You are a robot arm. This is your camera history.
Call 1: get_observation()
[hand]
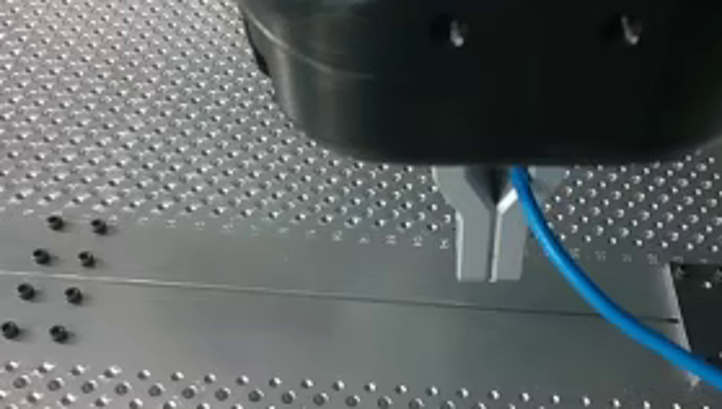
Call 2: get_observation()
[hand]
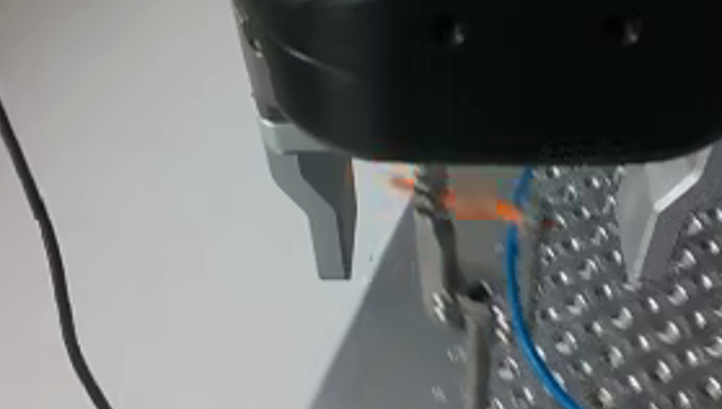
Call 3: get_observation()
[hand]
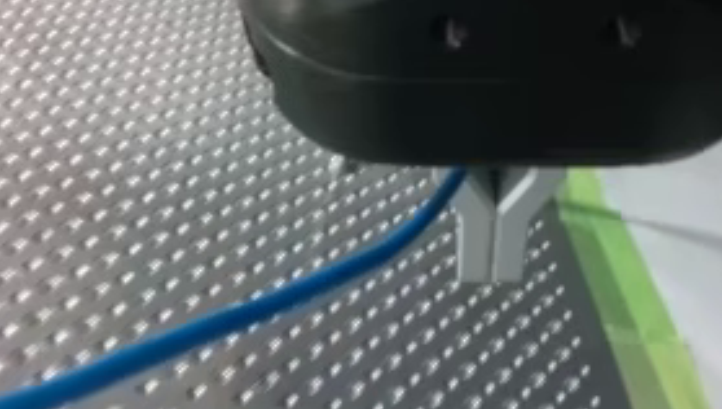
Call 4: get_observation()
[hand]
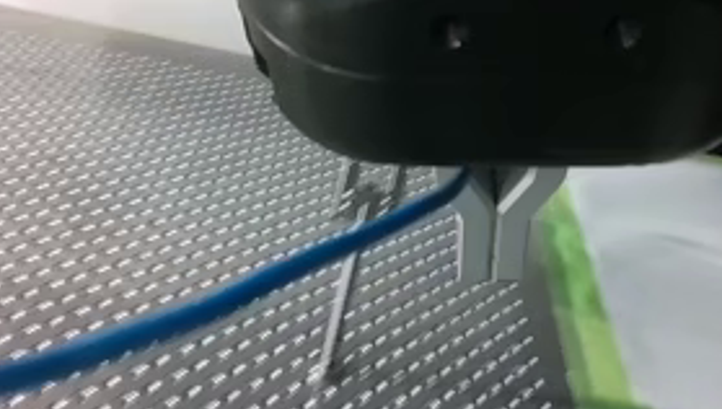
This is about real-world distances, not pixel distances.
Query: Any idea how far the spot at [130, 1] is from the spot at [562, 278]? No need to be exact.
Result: Around 37 in.
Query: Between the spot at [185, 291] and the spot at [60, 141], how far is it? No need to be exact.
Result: Around 8 in.
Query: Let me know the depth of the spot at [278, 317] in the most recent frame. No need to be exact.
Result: Around 19 in.
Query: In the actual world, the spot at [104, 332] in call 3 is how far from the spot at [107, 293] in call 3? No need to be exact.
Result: Around 1 in.
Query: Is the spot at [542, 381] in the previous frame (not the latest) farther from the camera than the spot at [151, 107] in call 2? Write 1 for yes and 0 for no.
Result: 0
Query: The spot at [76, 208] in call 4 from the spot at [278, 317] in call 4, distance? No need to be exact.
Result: Around 6 in.
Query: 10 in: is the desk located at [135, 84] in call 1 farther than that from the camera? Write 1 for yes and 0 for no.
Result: 1
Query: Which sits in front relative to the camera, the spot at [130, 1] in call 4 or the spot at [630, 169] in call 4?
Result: The spot at [630, 169] in call 4.
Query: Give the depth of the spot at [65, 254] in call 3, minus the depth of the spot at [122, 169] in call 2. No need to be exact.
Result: -3 in.
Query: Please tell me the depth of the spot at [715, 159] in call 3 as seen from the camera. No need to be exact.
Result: Around 27 in.
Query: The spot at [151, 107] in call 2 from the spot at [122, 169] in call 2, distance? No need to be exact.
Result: Around 2 in.
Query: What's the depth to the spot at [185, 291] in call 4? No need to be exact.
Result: Around 19 in.
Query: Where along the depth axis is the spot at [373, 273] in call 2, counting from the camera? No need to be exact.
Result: Around 15 in.
